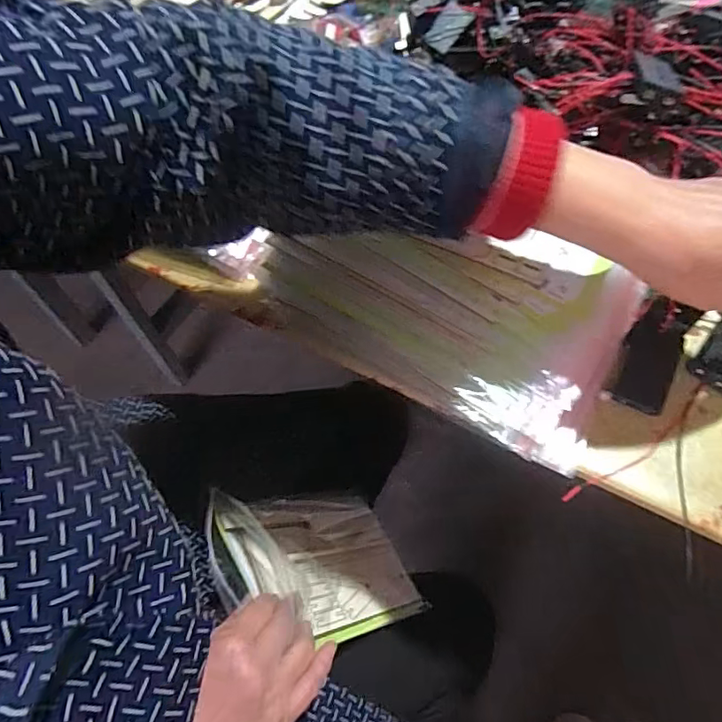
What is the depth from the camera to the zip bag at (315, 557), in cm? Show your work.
Opposite edges: (210, 571), (412, 580)
Actual span parallel to the image plane ~ 18.8 cm
Apparent span = sqrt((412 - 210)**2 + (580 - 571)**2) = 202 px
Focal length ~ 530 px
Depth = focal length * actual span / apparent span = 530 * 18.8 / 202 = 49.3 cm
